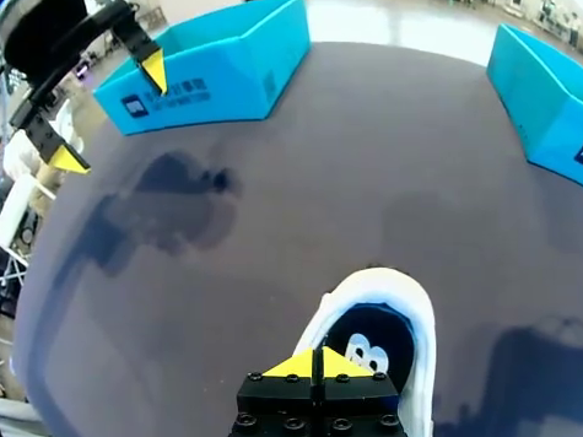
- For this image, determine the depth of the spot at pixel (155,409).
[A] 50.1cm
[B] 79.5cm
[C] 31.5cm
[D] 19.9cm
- [D] 19.9cm
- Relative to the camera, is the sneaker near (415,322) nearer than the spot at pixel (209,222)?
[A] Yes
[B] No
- [A] Yes
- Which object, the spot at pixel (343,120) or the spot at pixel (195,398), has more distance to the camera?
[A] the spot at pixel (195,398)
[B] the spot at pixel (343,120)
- [B] the spot at pixel (343,120)
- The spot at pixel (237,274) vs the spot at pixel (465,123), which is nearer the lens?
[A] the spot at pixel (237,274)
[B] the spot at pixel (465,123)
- [A] the spot at pixel (237,274)
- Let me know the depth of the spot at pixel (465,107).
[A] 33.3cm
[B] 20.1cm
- [A] 33.3cm
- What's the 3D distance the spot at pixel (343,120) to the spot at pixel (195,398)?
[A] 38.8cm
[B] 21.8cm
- [A] 38.8cm
